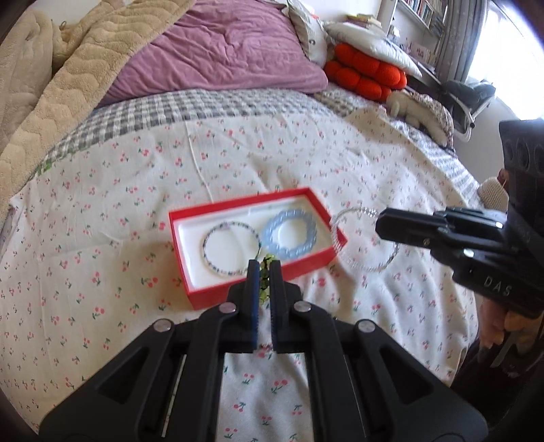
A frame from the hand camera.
[INFO] camera proximity the surface at (189, 135) vs the surface at (93, 191): the surface at (93, 191)
[INFO] depth at the surface at (258, 250): 21.2 centimeters
[INFO] farthest of the surface at (211, 95) and the surface at (425, 113): the surface at (425, 113)
[INFO] depth of the surface at (379, 149): 45.2 centimeters
